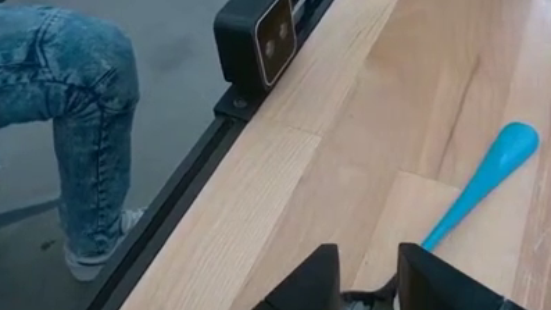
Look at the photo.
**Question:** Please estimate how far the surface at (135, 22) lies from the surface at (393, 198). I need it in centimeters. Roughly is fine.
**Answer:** Around 161 cm, point to point.

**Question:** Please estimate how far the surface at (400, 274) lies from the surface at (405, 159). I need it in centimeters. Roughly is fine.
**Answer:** Around 16 cm, point to point.

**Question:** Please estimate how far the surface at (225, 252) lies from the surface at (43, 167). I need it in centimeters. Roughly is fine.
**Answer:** Around 121 cm, point to point.

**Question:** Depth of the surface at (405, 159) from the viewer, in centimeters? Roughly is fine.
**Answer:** Roughly 24 cm from the viewpoint.

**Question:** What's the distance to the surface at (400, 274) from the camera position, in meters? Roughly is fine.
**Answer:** It's 0.10 m away.

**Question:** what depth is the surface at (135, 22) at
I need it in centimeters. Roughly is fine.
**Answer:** 166 cm.

